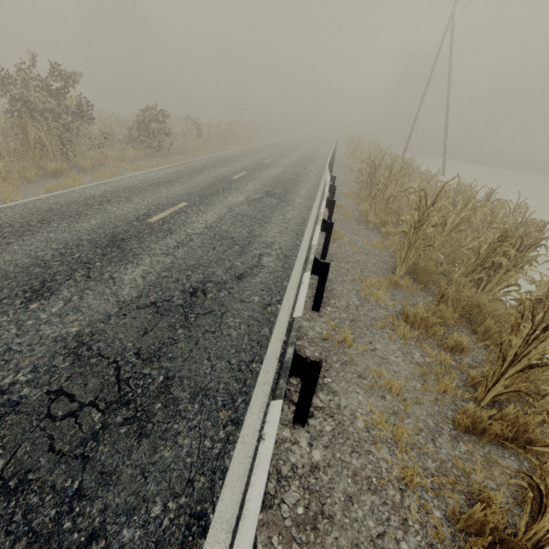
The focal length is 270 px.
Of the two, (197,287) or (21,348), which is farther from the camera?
(197,287)

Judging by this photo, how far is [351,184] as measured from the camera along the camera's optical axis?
1473 centimetres

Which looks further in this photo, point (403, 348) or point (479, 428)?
point (403, 348)

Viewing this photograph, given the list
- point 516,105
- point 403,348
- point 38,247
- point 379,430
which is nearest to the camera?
point 379,430

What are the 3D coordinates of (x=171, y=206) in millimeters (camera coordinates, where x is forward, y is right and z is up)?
(7539, -2839, 1873)

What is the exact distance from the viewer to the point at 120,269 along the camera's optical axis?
452 centimetres

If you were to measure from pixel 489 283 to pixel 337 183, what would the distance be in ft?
35.1

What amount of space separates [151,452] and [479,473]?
3.01m

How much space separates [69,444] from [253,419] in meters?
1.54

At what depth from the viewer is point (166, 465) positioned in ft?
7.34

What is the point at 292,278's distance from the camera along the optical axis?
16.9 ft

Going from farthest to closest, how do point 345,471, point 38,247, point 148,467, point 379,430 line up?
point 38,247 > point 379,430 > point 345,471 > point 148,467

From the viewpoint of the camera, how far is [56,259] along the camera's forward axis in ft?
15.0

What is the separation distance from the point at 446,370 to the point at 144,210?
720 centimetres

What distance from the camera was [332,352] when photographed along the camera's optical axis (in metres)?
3.81

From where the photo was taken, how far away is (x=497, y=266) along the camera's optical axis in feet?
18.2

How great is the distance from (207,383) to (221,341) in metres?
0.63

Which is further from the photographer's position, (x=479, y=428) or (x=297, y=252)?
(x=297, y=252)

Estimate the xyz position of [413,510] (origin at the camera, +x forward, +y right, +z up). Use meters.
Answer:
(2.28, 1.16, -1.96)

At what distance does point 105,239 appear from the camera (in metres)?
5.38
